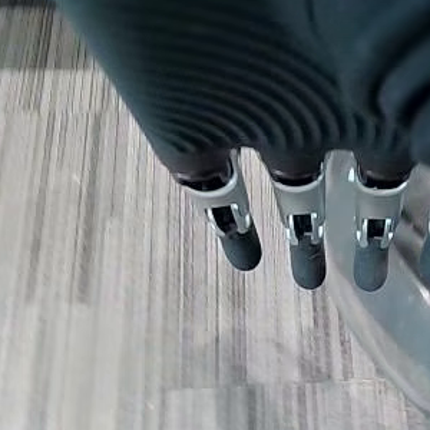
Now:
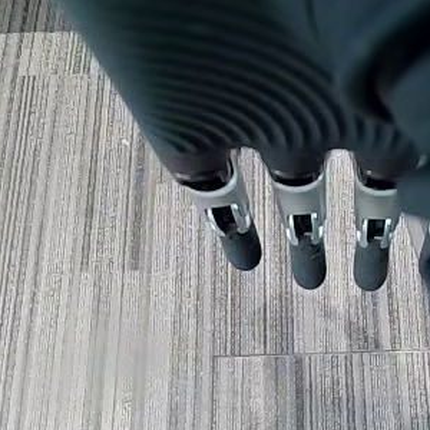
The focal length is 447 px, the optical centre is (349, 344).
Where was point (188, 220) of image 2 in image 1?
[139, 253]
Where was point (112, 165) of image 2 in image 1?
[61, 200]
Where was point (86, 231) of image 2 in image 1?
[32, 264]
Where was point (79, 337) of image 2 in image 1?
[21, 372]
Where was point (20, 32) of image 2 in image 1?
out of view
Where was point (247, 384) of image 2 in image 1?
[197, 417]
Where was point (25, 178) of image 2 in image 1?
out of view
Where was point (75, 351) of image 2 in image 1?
[16, 387]
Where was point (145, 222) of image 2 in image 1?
[94, 256]
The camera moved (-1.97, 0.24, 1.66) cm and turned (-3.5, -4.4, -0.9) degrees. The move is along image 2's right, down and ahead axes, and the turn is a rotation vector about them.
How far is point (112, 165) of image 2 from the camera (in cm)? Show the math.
Same point in image 1: (61, 200)
Lens distortion: small
Corrected for the turn = (61, 200) rotated by (3.5, 4.4, 0.9) degrees = (104, 172)
Shift in x = 104 − 112 = -8 px, too small to triangulate
Depth ≈ 63.9 cm
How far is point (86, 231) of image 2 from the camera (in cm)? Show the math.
Same point in image 1: (32, 264)
Lens distortion: small
Corrected for the turn = (32, 264) rotated by (3.5, 4.4, 0.9) degrees = (79, 236)
Shift in x = 79 − 86 = -7 px, too small to triangulate
Depth ≈ 61.6 cm
